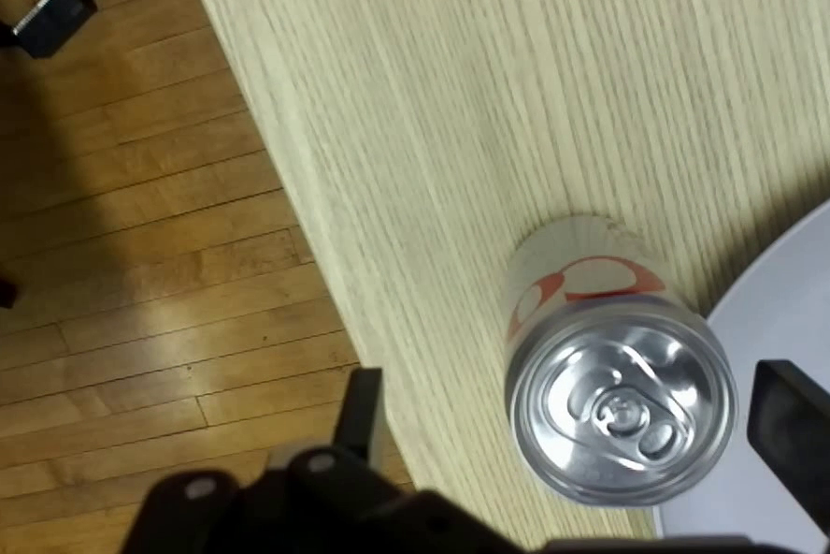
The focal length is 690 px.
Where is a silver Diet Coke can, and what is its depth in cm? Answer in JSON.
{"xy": [618, 376], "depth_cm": 16.0}
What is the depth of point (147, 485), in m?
1.263
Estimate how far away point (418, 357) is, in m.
0.268
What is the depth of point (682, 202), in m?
0.240
